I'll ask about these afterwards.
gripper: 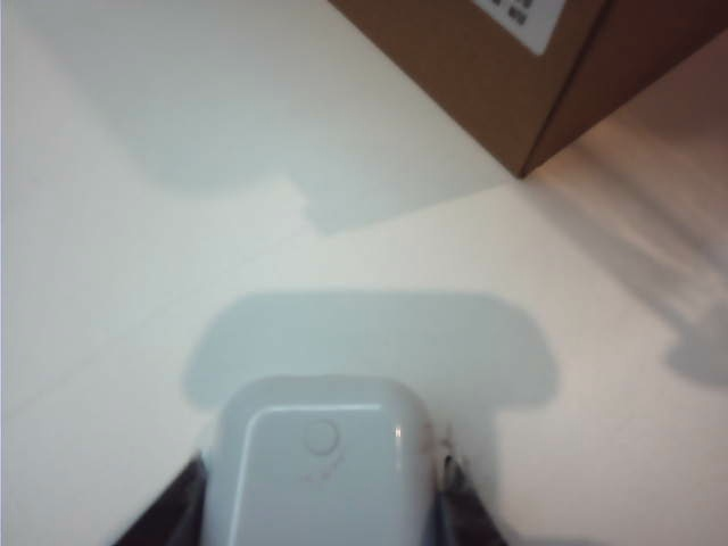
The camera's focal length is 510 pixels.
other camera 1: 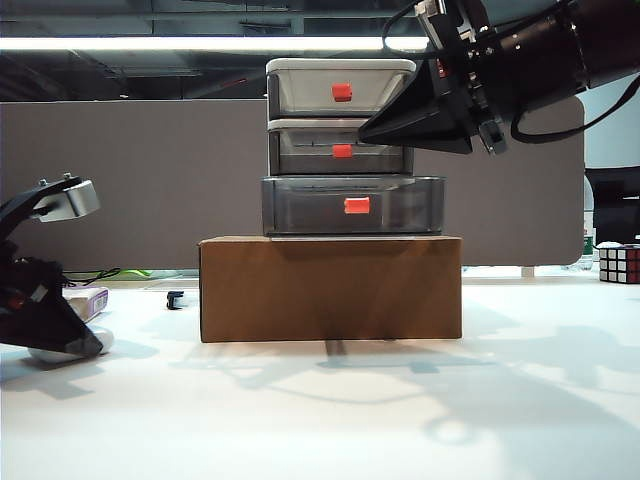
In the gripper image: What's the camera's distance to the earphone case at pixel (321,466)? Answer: 3.4 inches
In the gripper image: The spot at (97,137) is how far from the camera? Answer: 5.6 inches
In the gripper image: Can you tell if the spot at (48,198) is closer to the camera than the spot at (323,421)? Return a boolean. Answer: false
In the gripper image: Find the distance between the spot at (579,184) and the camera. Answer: 5.6 inches
